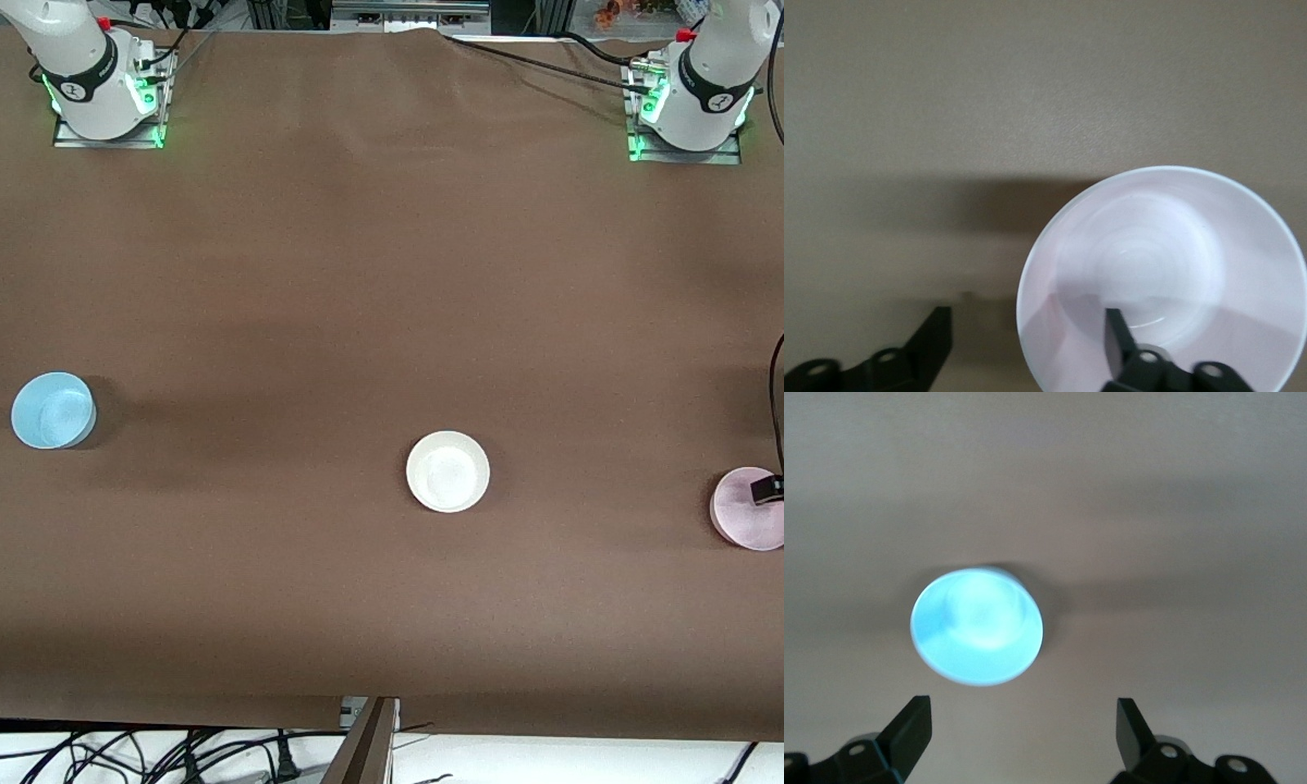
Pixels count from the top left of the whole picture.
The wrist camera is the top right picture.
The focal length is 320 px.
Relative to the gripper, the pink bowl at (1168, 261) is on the right.
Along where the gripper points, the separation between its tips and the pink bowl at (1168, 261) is 1.1 cm.
